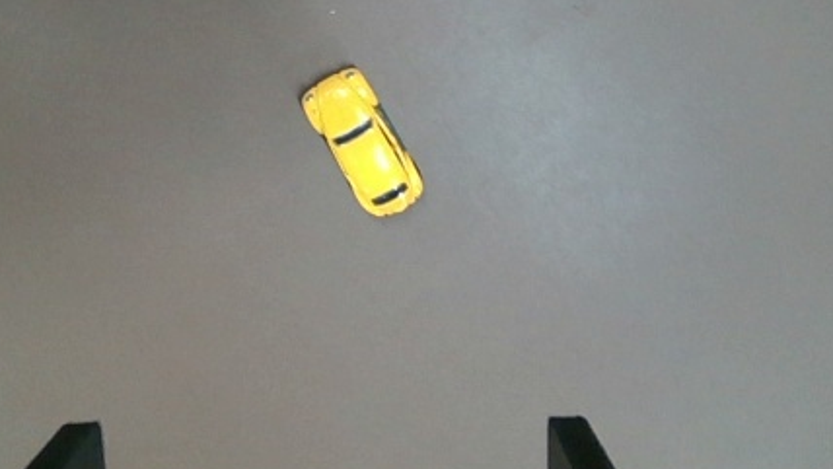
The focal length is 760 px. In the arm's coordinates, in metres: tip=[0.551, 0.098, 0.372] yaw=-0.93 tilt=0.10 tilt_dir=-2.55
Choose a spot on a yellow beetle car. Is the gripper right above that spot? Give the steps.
Yellow beetle car: at (341, 104)
Where the gripper would land: (358, 136)
Offset right in the picture ~ -0.010 m
Offset up in the picture ~ 0.021 m
Picture right, in the arm's axes = (cos(yaw), sin(yaw)) = (cos(-0.93), sin(-0.93)) = (0.598, -0.802)
Picture up, in the arm's axes = (-sin(yaw), cos(yaw)) = (0.802, 0.598)
Move = offset right * picture right + offset up * picture up = -0.010 * (0.598, -0.802) + 0.021 * (0.802, 0.598) = (0.011, 0.021) m
Goal = tip + move = (0.551, 0.098) + (0.011, 0.021) = (0.562, 0.119) m
Length of the move = sqrt(0.011**2 + 0.021**2) = 0.024 m
Lined up (within 0.02 m)? 0.024 >= 0.02, so no
